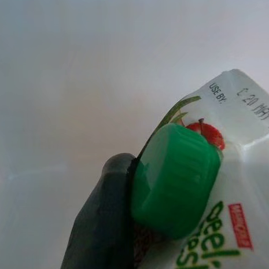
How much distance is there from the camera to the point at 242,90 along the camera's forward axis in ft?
0.237

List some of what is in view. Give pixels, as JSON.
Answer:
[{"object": "juice carton", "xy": [249, 186]}]

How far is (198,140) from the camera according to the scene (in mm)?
63

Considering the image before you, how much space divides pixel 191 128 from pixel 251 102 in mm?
19

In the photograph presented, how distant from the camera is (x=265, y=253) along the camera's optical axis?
0.187ft

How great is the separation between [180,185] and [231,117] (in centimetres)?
2.6

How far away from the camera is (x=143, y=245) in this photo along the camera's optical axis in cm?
6.6

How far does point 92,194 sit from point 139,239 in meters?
0.018

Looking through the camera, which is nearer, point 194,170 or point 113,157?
point 194,170

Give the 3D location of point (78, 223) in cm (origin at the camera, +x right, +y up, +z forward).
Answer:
(-1.5, -2.4, 6.3)

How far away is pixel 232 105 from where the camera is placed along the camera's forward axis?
7.0cm

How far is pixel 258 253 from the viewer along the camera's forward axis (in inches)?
2.28

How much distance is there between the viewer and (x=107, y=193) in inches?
2.56

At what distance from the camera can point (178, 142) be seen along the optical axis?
0.201ft

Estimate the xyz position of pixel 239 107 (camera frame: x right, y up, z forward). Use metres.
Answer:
(0.031, 0.008, 0.068)
